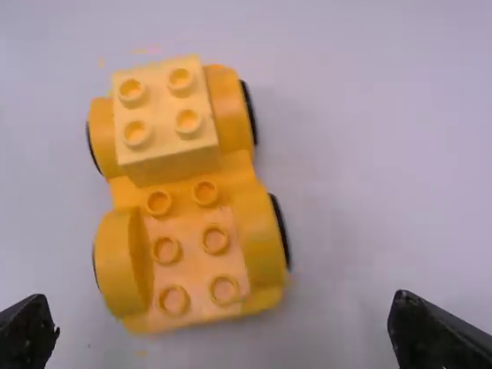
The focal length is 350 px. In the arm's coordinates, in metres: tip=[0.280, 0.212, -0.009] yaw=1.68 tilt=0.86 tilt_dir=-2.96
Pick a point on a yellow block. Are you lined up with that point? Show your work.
Yellow block: at (166, 118)
Spot straight below the gripper: (224, 314)
Offset right in the image ~ -0.016 m
Offset up in the image ~ 0.057 m
Image right, in the arm's axes = (cos(yaw), sin(yaw)) = (cos(1.68), sin(1.68)) = (-0.109, 0.994)
Image up, in the arm's axes = (-sin(yaw), cos(yaw)) = (-0.994, -0.109)
Move = offset right * image right + offset up * image up = -0.016 * (-0.109, 0.994) + 0.057 * (-0.994, -0.109) = (-0.055, -0.022) m
New position = tip + move = (0.280, 0.212) + (-0.055, -0.022) = (0.225, 0.190) m
Length of the move = sqrt((-0.055)**2 + (-0.022)**2) = 0.059 m
Lined up (within 0.02 m)? 0.059 >= 0.02, so no
